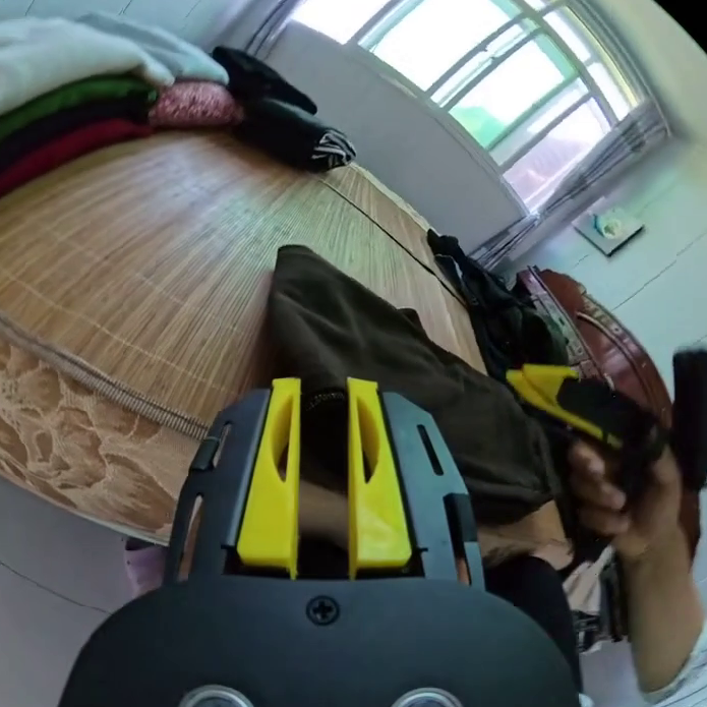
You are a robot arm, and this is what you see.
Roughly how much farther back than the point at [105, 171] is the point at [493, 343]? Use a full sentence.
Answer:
Along the optical axis, the point at [493, 343] is offset behind the point at [105, 171] by 0.773 m.
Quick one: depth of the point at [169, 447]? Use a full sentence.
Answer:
From the viewpoint of this photo, the point at [169, 447] is 0.205 m away.
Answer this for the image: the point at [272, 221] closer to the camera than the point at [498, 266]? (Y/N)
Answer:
Y
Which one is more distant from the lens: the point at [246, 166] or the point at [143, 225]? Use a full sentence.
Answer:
Of the two, the point at [246, 166] and the point at [143, 225], the farther is the point at [246, 166].
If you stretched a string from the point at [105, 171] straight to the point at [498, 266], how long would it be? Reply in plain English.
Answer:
Straight-line distance, the point at [105, 171] to the point at [498, 266]: 3.453 m.
